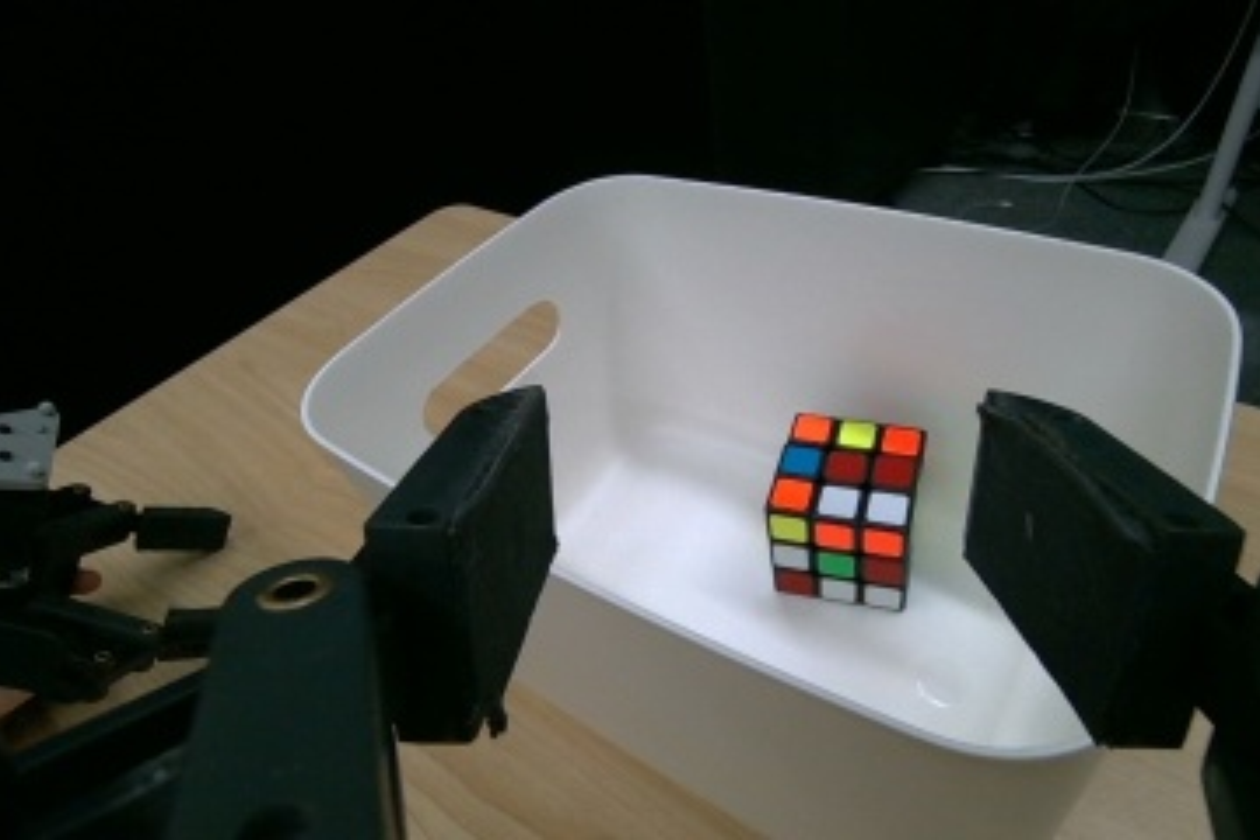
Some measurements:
> To reach the white bin at <855, 722>, which vertical direction in the picture must the puzzle cube at <841, 498> travel?
down
> Suppose the puzzle cube at <841, 498> doesn't move. Would the white bin at <855, 722> have to travel farther from the camera or closer to the camera to reach it?
farther
> Is the puzzle cube at <841, 498> narrow enough for a 9.4 centimeters grip?
yes
> To place the white bin at <855, 722> at the horizontal centre of the image, should we move it left or right?
left
